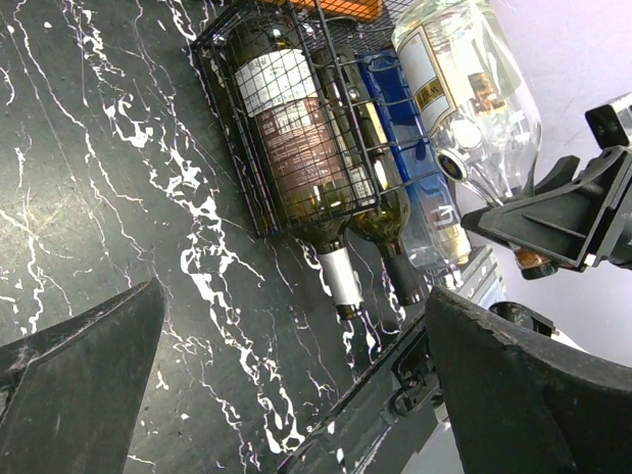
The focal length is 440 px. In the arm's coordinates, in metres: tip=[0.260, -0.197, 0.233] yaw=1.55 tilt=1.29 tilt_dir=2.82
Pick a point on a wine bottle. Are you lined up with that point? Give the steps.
Wine bottle: at (379, 224)
Going straight down, the gripper lands at: (63, 323)
Gap right in the image ≈ 0.281 m
Gap up in the image ≈ 0.119 m
Image right, in the arm's axes = (cos(yaw), sin(yaw)) = (cos(1.55), sin(1.55)) = (0.021, 1.000)
Image up, in the arm's axes = (-sin(yaw), cos(yaw)) = (-1.000, 0.021)
Move = gap right × image right + gap up × image up = 0.281 × (0.021, 1.000) + 0.119 × (-1.000, 0.021) = (-0.113, 0.283) m
Target = tip + move = (0.260, -0.197) + (-0.113, 0.283) = (0.147, 0.086) m
Length of the move = √((-0.113)² + 0.283²) = 0.305 m
Lined up (within 0.02 m)? 0.305 ≥ 0.02, so no
